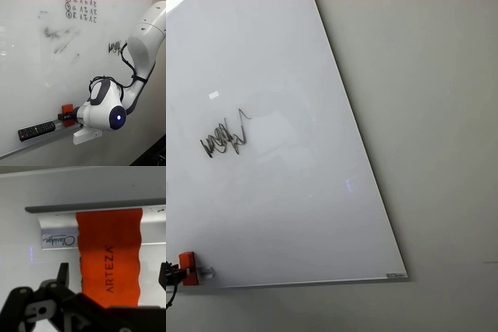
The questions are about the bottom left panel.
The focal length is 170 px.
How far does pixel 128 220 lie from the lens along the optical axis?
0.141 m

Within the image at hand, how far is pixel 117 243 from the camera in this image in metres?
0.144

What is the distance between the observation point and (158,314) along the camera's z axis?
9.1cm

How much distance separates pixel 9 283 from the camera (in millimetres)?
223

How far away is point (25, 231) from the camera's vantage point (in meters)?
0.209

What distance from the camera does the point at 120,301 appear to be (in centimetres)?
15.7

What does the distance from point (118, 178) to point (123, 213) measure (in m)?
0.073

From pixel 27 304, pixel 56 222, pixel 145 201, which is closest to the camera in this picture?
pixel 27 304

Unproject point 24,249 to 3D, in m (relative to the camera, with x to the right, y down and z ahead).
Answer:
(-0.074, 0.001, 0.213)

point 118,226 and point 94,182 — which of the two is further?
point 94,182

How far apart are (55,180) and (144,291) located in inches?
6.89

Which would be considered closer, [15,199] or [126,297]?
[126,297]

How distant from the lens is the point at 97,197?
0.645ft

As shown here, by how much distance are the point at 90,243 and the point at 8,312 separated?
0.082m

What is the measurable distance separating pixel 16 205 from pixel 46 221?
0.173ft

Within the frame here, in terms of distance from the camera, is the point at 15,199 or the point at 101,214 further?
the point at 15,199

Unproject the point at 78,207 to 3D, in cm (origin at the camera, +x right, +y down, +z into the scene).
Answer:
(-0.4, -3.4, 13.9)

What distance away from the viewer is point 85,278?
0.496 ft

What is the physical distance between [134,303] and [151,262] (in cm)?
7.1

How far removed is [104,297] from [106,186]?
0.404 ft

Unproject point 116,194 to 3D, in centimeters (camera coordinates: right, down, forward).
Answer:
(3.9, -6.2, 19.4)

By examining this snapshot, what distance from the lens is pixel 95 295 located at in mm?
155

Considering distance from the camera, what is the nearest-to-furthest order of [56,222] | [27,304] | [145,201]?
[27,304] < [145,201] < [56,222]
